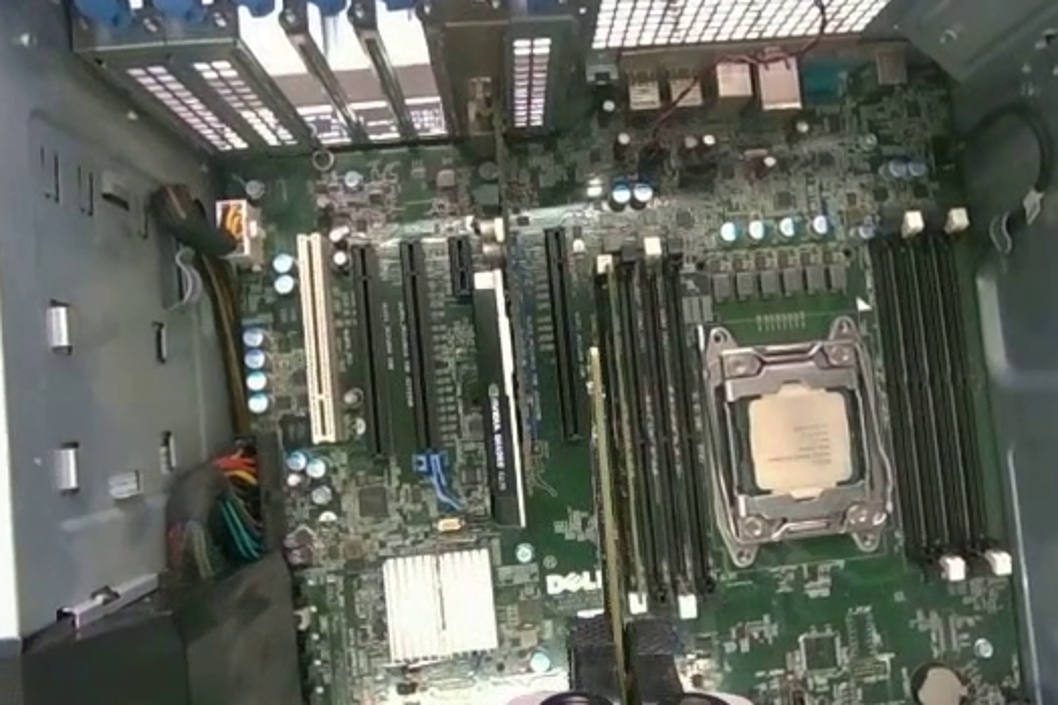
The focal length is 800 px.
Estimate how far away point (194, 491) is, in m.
0.270
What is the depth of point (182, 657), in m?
0.217
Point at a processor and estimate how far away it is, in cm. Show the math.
Location: (800, 439)
Opposite edges: (796, 384), (804, 497)
Apparent size = √((804 − 796)² + (497 − 384)²) = 113 px
Real size ≈ 4.9 cm
Depth = focal length × real size / apparent size = 800 × 4.9 / 113 = 34.7 cm
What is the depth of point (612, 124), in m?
0.353
